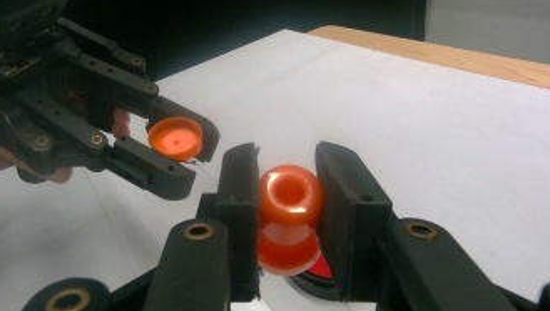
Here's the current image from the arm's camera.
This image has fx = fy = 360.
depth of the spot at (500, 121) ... 12.9 inches.
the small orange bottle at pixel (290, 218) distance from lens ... 3.6 inches.
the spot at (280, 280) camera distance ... 9.0 inches.
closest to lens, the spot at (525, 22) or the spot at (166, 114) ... The spot at (166, 114).
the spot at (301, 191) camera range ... 3.7 inches.
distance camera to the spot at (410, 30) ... 50.7 inches.
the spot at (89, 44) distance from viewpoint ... 7.7 inches.
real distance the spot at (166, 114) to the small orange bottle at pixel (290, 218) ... 5.1 inches.
